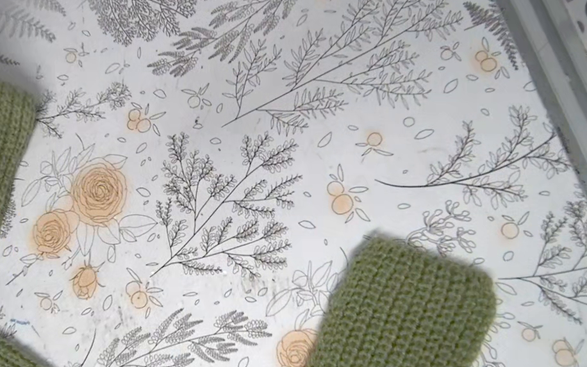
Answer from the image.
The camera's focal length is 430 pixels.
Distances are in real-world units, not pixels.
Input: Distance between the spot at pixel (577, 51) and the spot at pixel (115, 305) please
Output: 35.0 centimeters
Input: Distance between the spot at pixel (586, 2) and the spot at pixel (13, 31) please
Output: 39.8 centimeters
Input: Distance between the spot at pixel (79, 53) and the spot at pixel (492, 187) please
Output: 27.8 centimeters
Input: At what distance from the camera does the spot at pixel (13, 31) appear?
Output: 28.6 centimeters
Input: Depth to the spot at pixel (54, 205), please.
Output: 26.7 centimeters
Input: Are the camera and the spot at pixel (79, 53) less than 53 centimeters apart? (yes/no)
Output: yes
